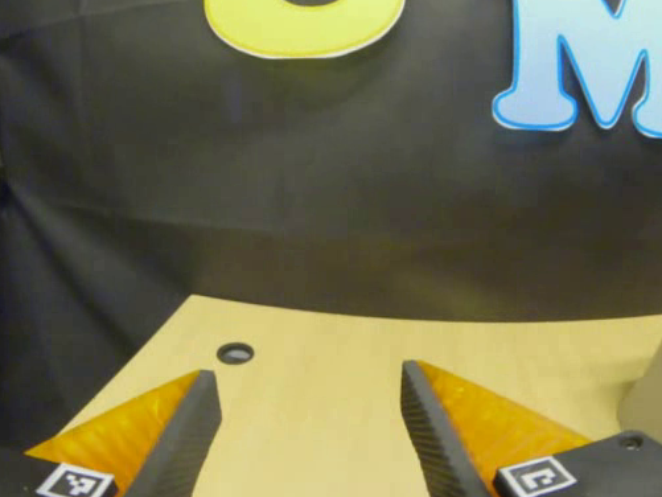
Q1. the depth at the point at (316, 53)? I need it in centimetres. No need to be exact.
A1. 52 centimetres

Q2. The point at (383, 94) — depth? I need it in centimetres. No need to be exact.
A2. 53 centimetres

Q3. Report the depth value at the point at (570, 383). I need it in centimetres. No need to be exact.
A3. 55 centimetres

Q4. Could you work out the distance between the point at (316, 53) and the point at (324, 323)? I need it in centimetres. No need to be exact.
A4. 49 centimetres

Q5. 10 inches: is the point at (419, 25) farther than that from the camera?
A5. yes

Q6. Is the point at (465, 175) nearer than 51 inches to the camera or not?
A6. yes

